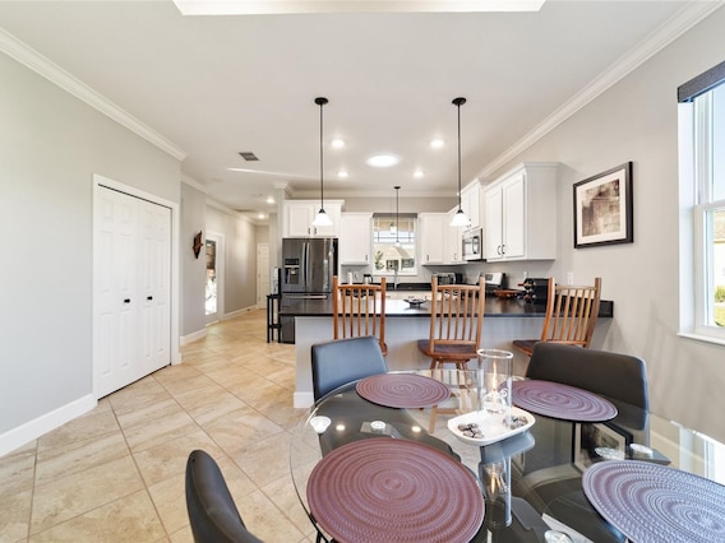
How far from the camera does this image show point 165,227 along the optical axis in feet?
12.2

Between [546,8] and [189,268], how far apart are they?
209 inches

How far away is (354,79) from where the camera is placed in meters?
2.45

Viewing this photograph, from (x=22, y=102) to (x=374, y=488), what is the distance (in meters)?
3.31

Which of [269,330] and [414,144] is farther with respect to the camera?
[269,330]

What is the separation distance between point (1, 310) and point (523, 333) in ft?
12.8

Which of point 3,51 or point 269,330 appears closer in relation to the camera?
point 3,51

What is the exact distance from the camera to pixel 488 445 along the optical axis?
96 centimetres

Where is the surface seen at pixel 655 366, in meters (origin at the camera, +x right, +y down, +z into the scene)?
(1.93, 0.63, 2.04)

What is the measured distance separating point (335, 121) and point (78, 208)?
7.91 ft

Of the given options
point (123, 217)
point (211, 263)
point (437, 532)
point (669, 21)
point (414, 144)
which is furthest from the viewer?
point (211, 263)

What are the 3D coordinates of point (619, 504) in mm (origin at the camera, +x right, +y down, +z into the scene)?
(554, 502, 668)

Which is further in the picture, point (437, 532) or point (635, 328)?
point (635, 328)

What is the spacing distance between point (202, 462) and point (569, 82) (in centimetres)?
334

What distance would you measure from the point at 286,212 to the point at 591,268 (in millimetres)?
4222

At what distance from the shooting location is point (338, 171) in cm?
467

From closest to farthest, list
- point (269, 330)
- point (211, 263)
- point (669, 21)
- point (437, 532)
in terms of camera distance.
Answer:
point (437, 532) < point (669, 21) < point (269, 330) < point (211, 263)

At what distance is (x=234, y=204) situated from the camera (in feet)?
22.7

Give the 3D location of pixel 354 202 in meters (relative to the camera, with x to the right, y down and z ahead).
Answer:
(-0.16, -1.34, 5.91)

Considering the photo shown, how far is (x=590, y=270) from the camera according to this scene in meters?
2.63

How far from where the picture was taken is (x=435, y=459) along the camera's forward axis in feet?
2.61

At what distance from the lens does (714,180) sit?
70.6 inches

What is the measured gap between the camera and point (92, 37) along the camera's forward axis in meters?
2.03
